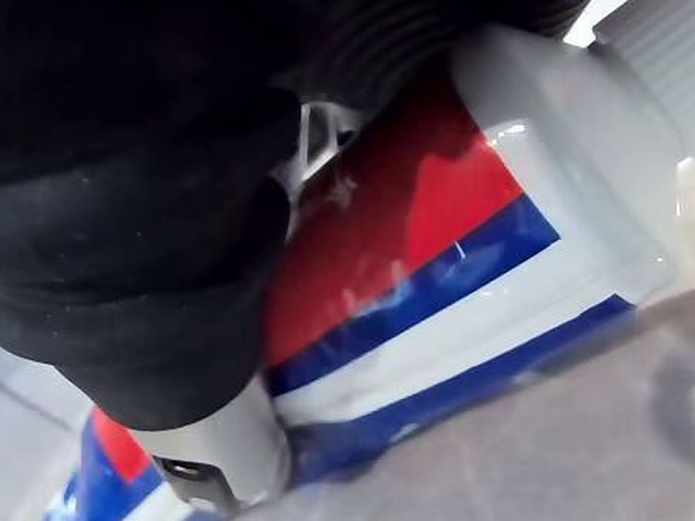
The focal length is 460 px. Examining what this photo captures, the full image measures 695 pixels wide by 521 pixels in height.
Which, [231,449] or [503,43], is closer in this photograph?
[503,43]

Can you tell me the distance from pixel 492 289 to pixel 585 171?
0.022 m

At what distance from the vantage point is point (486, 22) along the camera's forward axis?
0.067 meters

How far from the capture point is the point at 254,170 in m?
0.058

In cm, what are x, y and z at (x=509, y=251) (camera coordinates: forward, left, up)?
(7.3, -2.5, 0.1)

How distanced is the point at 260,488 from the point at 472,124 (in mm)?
85

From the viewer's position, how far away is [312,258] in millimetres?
83

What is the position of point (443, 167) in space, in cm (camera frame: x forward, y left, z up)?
(7.2, -1.4, 1.4)

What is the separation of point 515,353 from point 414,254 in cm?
2.4

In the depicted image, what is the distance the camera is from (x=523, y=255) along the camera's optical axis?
0.240ft

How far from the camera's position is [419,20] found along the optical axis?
2.50 inches

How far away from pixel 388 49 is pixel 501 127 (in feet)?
0.063

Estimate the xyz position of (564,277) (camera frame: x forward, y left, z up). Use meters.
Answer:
(0.074, -0.034, -0.003)

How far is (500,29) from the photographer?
0.211 feet

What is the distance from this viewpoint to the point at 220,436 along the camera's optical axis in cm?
8.5

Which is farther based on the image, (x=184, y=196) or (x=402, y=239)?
(x=402, y=239)

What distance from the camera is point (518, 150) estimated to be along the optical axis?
0.069m

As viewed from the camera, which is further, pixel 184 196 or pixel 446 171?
pixel 446 171

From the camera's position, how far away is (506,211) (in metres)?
0.072

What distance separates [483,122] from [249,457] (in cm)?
7.7
